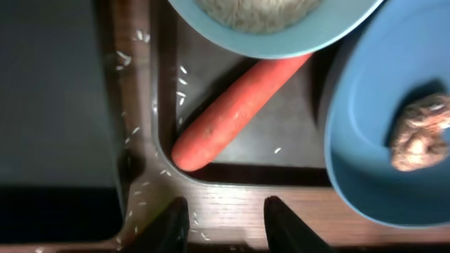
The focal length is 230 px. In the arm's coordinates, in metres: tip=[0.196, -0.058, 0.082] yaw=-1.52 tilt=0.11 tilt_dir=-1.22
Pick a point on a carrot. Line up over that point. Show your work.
Carrot: at (211, 132)
Going straight down, the gripper lands at: (215, 136)
Offset right in the picture ≈ -0.002 m
Offset up in the picture ≈ 0.003 m
Picture right, in the arm's axes = (cos(yaw), sin(yaw)) = (cos(-1.52), sin(-1.52)) = (0.051, -0.999)
Picture up, in the arm's axes = (-sin(yaw), cos(yaw)) = (0.999, 0.051)
Move = offset right · picture right + offset up · picture up = -0.002 · (0.051, -0.999) + 0.003 · (0.999, 0.051) = (0.003, 0.002) m
New position = tip + move = (0.196, -0.058) + (0.003, 0.002) = (0.199, -0.056) m
Length of the move = √(0.003² + 0.002²) = 0.004 m
Lined up already (within 0.02 m)? 0.004 < 0.02, so yes
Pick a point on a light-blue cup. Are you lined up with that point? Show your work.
Light-blue cup: at (338, 16)
Going straight down, the gripper lands at: (215, 136)
Offset right in the picture ≈ 0.063 m
Offset up in the picture ≈ 0.075 m
Picture right, in the arm's axes = (cos(yaw), sin(yaw)) = (cos(-1.52), sin(-1.52)) = (0.051, -0.999)
Picture up, in the arm's axes = (-sin(yaw), cos(yaw)) = (0.999, 0.051)
Move = offset right · picture right + offset up · picture up = 0.063 · (0.051, -0.999) + 0.075 · (0.999, 0.051) = (0.078, -0.059) m
New position = tip + move = (0.196, -0.058) + (0.078, -0.059) = (0.274, -0.117) m
Length of the move = √(0.078² + (-0.059)²) = 0.098 m
Lined up (within 0.02 m)? 0.098 ≥ 0.02, so no
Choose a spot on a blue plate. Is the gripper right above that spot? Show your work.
Blue plate: at (394, 57)
Going straight down, the gripper lands at: (215, 136)
Offset right in the picture ≈ 0.132 m
Offset up in the picture ≈ 0.050 m
Picture right, in the arm's axes = (cos(yaw), sin(yaw)) = (cos(-1.52), sin(-1.52)) = (0.051, -0.999)
Picture up, in the arm's axes = (-sin(yaw), cos(yaw)) = (0.999, 0.051)
Move = offset right · picture right + offset up · picture up = 0.132 · (0.051, -0.999) + 0.050 · (0.999, 0.051) = (0.057, -0.129) m
New position = tip + move = (0.196, -0.058) + (0.057, -0.129) = (0.253, -0.187) m
Length of the move = √(0.057² + (-0.129)²) = 0.141 m
Lined up (within 0.02 m)? 0.141 ≥ 0.02, so no
